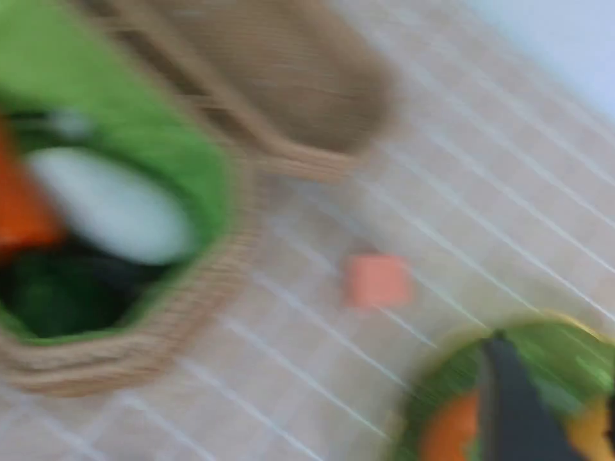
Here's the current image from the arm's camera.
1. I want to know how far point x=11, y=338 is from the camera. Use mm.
about 297mm
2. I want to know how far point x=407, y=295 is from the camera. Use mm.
about 469mm
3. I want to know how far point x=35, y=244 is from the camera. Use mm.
about 372mm
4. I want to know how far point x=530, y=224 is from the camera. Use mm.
about 515mm
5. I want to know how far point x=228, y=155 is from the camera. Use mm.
about 362mm
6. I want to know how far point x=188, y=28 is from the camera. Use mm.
about 472mm
